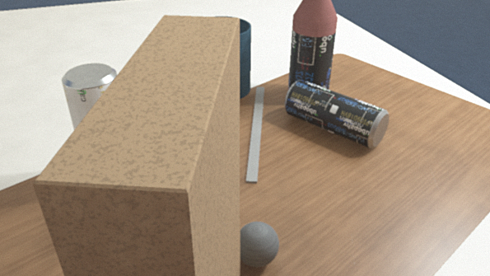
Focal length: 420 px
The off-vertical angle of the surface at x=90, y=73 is 90 deg.
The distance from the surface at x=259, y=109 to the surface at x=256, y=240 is 27.7 centimeters.
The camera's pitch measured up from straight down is 55 deg.
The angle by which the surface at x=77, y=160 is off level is 0 deg.
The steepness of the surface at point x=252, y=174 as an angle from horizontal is 0 deg.
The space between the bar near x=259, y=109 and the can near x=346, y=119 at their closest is 3.5 centimeters.
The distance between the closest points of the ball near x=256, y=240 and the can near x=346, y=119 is 19.3 centimeters.
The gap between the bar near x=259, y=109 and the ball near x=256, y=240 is 8.7 centimeters.
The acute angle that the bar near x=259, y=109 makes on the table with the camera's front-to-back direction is 4 deg.
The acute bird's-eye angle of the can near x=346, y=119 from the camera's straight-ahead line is 50 deg.
